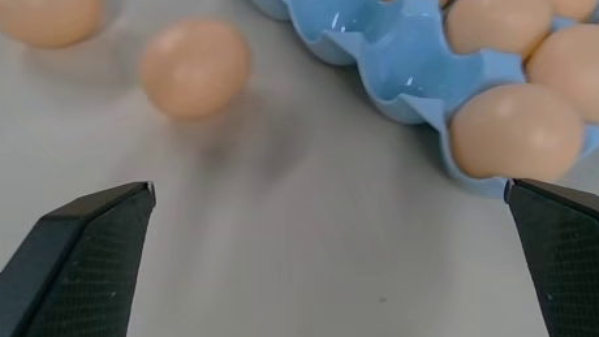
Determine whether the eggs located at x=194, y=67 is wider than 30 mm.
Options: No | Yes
Yes
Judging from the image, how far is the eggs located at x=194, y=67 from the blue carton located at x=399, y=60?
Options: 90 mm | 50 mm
90 mm
